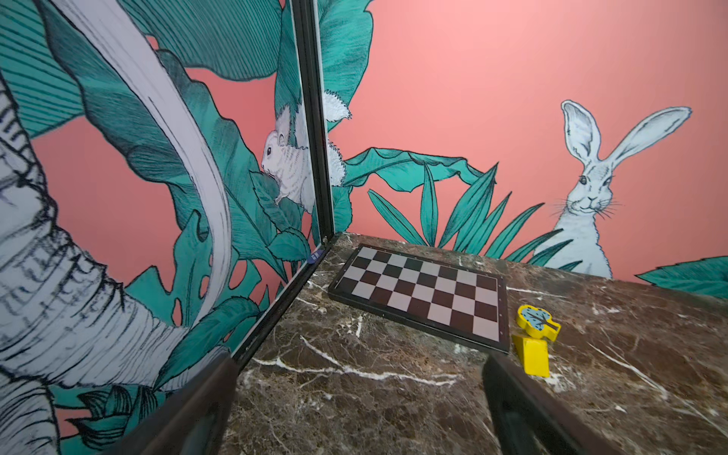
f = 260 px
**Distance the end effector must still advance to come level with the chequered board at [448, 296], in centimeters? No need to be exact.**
26 cm.

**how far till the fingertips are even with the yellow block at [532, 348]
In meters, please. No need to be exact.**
0.17 m.

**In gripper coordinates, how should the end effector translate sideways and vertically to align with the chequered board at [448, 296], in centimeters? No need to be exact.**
Right by 15 cm / down by 20 cm.

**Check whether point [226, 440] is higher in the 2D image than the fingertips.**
No.

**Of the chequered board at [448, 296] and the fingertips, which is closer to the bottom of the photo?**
The fingertips.

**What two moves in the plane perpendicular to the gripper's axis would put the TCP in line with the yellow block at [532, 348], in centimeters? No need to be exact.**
Right by 23 cm / down by 21 cm.

